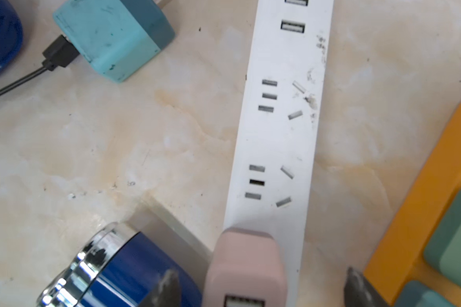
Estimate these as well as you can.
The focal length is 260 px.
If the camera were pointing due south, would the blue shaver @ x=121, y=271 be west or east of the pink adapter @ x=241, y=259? east
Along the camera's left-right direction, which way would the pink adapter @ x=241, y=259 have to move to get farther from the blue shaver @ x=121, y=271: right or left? right
